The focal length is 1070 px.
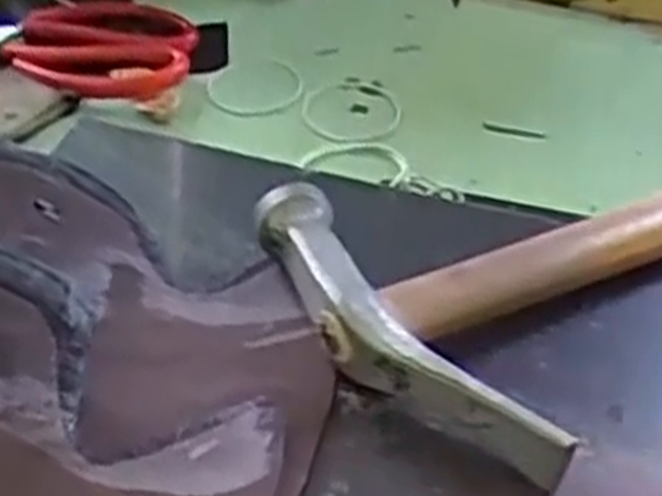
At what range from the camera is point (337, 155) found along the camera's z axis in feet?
1.69

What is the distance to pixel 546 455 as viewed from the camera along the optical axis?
31.6cm

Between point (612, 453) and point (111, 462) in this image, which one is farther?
point (612, 453)

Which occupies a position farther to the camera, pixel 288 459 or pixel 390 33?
pixel 390 33

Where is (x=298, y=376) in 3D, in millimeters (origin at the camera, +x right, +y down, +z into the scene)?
(-10, 42, 352)

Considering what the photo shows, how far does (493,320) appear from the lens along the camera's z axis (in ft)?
1.23

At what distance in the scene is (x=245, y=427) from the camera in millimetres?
325

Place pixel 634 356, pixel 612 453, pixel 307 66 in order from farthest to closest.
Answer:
1. pixel 307 66
2. pixel 634 356
3. pixel 612 453

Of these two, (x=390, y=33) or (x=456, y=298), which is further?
(x=390, y=33)

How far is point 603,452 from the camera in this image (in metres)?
0.34

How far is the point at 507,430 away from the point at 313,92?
286 mm

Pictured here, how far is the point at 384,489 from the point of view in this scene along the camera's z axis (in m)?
0.32

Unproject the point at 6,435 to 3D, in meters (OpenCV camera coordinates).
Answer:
(-0.089, 0.051, 0.299)

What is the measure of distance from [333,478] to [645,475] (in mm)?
98

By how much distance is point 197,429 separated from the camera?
0.32m

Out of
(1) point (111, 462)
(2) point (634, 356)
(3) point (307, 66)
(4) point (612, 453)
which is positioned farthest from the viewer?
(3) point (307, 66)

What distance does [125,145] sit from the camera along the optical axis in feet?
1.50

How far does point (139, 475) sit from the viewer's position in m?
0.31

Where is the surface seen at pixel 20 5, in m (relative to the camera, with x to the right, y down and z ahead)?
(-0.176, -0.138, 0.613)

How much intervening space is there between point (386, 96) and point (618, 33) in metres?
0.18

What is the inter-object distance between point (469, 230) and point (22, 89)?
0.768 ft

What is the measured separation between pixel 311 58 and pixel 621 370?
0.961ft

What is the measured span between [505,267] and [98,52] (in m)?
0.28
